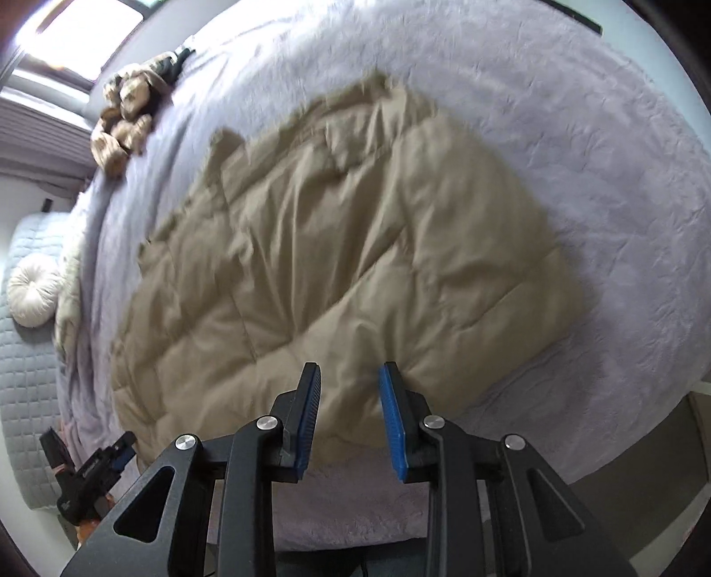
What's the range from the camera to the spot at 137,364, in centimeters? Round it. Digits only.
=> 23
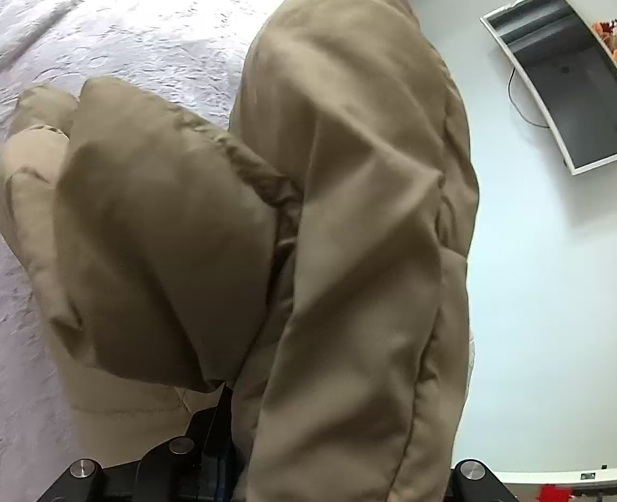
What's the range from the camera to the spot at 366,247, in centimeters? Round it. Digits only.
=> 6
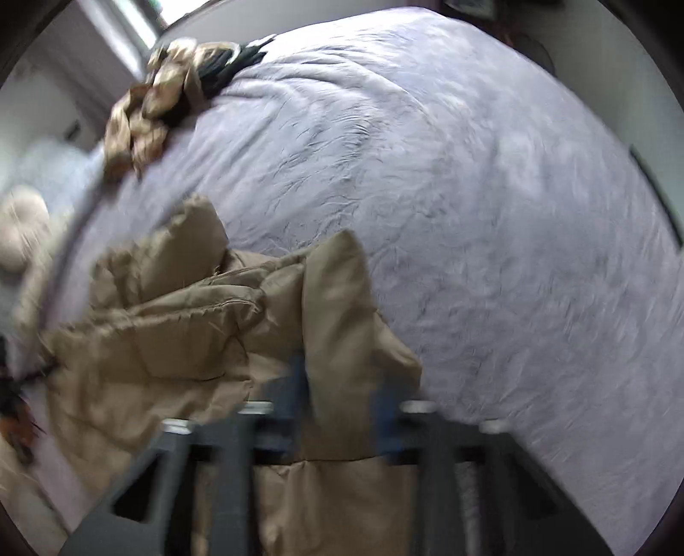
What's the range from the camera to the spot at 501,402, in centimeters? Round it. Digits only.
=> 15
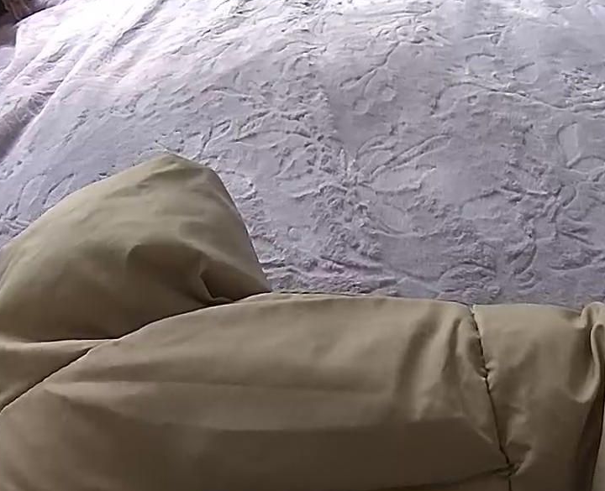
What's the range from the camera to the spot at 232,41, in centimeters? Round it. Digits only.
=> 43
